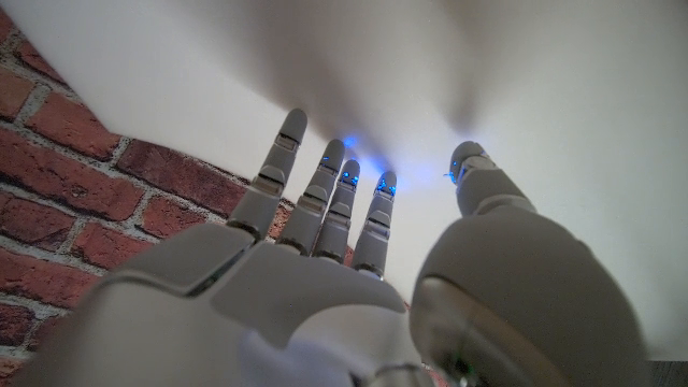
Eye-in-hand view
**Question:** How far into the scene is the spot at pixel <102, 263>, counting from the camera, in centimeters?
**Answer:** I'd say 36.2 cm.

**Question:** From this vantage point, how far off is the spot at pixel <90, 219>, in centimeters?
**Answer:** 35.0 cm from the camera.

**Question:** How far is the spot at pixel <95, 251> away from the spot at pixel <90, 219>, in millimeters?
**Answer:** 44 mm

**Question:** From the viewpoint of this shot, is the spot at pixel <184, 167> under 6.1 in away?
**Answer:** No.

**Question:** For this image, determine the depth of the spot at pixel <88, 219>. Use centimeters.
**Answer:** The depth is 34.9 cm.

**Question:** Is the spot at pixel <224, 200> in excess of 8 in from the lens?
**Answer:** Yes.

